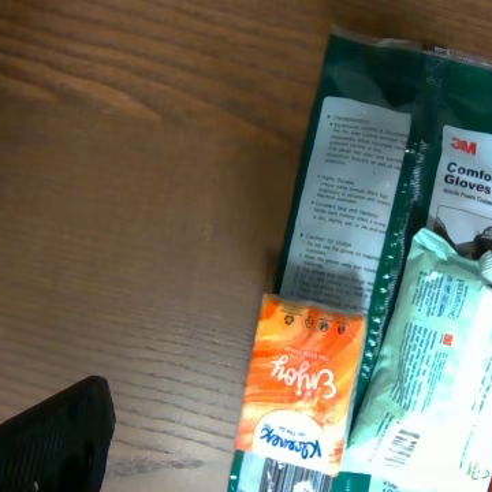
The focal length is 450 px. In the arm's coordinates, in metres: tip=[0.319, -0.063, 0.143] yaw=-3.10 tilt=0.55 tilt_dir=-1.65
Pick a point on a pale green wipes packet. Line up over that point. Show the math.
Pale green wipes packet: at (468, 320)
Where the gripper would land: (290, 341)
Offset right in the image ≈ 0.086 m
Offset up in the image ≈ 0.009 m
Image right, in the arm's axes = (cos(yaw), sin(yaw)) = (cos(-3.10), sin(-3.10)) = (-0.999, -0.042)
Image up, in the arm's axes = (-sin(yaw), cos(yaw)) = (0.042, -0.999)
Move = offset right × image right + offset up × image up = 0.086 × (-0.999, -0.042) + 0.009 × (0.042, -0.999) = (-0.086, -0.013) m
Target = tip + move = (0.319, -0.063) + (-0.086, -0.013) = (0.233, -0.076) m
Distance to move = √((-0.086)² + (-0.013)²) = 0.087 m
Lined up already (within 0.02 m)? 0.087 ≥ 0.02, so no
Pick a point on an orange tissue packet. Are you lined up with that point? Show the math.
Orange tissue packet: at (298, 398)
Where the gripper would land: (290, 341)
Offset right in the image ≈ 0.004 m
Offset up in the image ≈ -0.026 m
Image right, in the arm's axes = (cos(yaw), sin(yaw)) = (cos(-3.10), sin(-3.10)) = (-0.999, -0.042)
Image up, in the arm's axes = (-sin(yaw), cos(yaw)) = (0.042, -0.999)
Move = offset right × image right + offset up × image up = 0.004 × (-0.999, -0.042) + (-0.026) × (0.042, -0.999) = (-0.005, 0.026) m
Target = tip + move = (0.319, -0.063) + (-0.005, 0.026) = (0.314, -0.037) m
Distance to move = √((-0.005)² + 0.026²) = 0.026 m
Lined up (within 0.02 m)? 0.026 ≥ 0.02, so no
